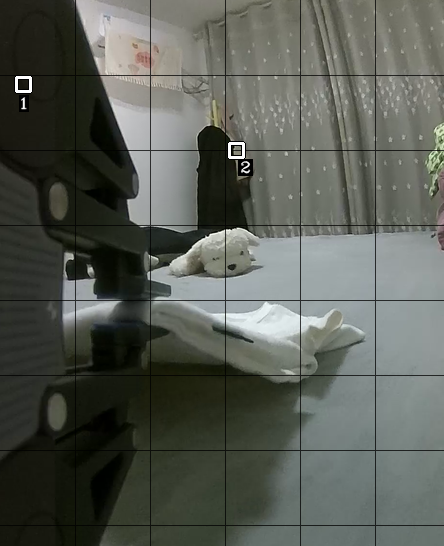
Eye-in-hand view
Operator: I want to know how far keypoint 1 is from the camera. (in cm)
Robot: From the lens, keypoint 1 is about 5 centimetres away.
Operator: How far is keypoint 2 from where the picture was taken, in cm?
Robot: By my estimate, keypoint 2 is 286 centimetres from the camera.
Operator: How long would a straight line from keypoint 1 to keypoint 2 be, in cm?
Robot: distance from keypoint 1 to keypoint 2 is roughly 298 centimetres
